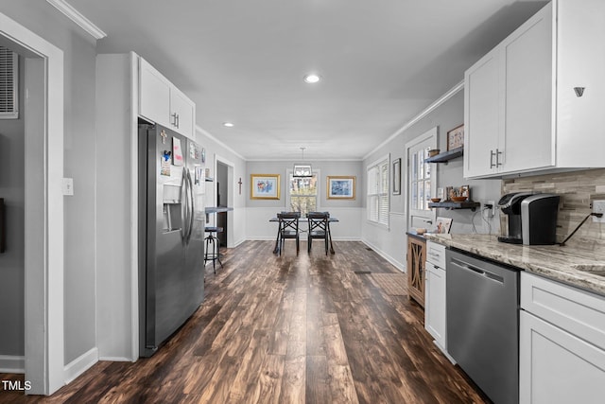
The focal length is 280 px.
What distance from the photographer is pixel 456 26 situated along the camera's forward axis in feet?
6.49

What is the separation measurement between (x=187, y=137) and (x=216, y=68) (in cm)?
70

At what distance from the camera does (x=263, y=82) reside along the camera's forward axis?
116 inches

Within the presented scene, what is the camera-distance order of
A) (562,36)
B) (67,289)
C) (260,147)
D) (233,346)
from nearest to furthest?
(562,36) < (67,289) < (233,346) < (260,147)

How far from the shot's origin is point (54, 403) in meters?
1.64

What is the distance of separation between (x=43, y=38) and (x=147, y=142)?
785 millimetres

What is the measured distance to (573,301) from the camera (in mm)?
1097

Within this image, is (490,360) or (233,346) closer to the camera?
(490,360)

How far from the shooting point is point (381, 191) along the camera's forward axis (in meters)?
6.48

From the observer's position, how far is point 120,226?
6.82 feet

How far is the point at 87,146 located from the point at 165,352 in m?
1.64

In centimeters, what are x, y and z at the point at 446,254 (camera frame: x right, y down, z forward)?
(105, 39, 206)

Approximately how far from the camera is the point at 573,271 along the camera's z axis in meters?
1.16

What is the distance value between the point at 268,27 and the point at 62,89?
1.40m

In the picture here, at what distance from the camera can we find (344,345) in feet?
7.50

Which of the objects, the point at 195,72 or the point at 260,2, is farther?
the point at 195,72

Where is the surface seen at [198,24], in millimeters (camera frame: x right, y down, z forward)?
(-725, -1234, 1962)

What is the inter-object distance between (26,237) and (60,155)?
0.52 metres

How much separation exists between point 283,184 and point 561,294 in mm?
7413

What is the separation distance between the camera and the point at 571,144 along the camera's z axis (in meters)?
1.54

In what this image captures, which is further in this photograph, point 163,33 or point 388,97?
point 388,97

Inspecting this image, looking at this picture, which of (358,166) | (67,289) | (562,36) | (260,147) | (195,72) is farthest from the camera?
(358,166)

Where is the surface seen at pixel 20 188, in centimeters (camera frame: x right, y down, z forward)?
(-186, -9, 187)
